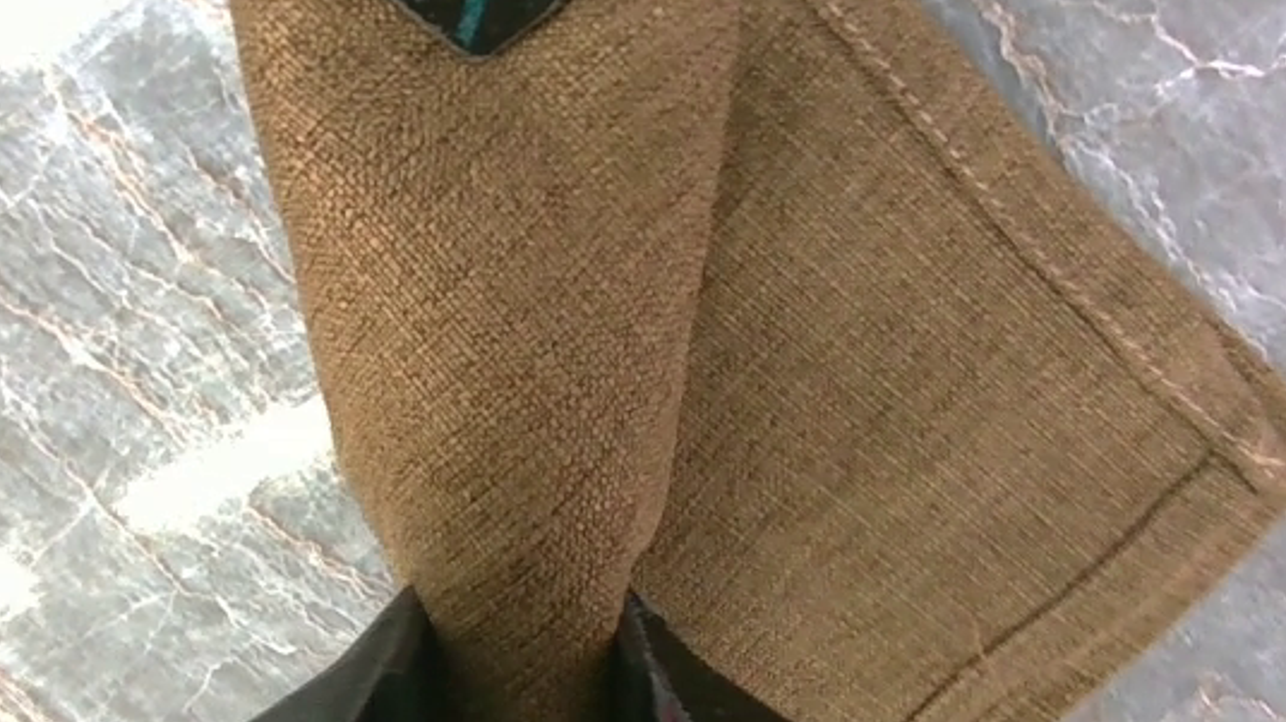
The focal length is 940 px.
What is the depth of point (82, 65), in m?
0.120
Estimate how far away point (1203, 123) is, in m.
0.127
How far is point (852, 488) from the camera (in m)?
0.146
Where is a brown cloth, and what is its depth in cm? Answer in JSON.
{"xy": [699, 224], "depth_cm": 11.6}
